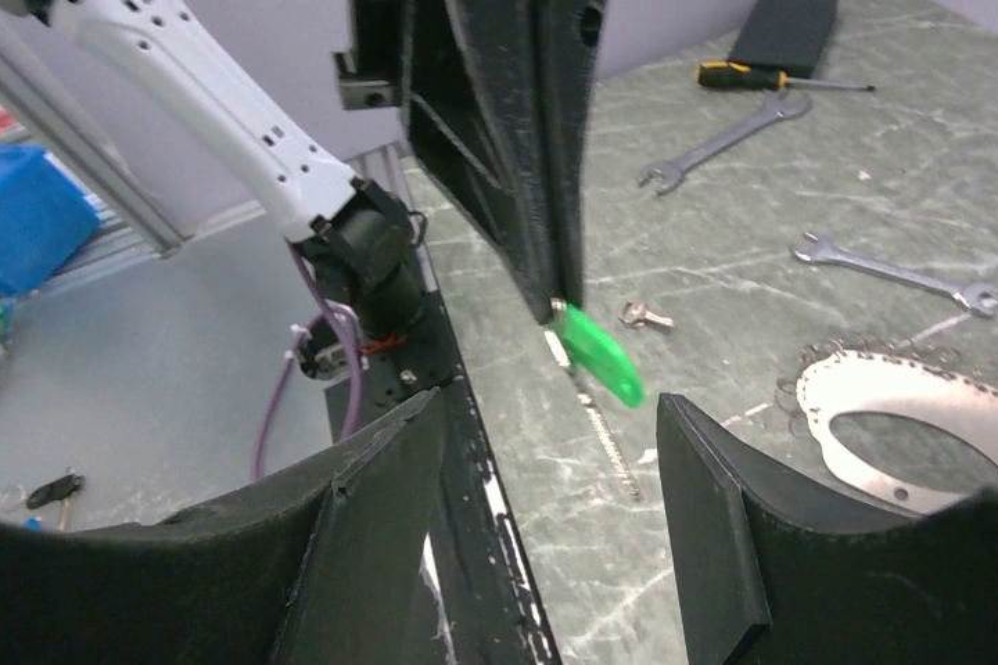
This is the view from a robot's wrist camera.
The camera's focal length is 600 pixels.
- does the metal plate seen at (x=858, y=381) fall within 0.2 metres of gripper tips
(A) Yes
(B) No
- (B)
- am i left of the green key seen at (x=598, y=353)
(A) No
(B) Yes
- (B)
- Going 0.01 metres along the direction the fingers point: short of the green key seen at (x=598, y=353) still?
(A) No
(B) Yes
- (B)
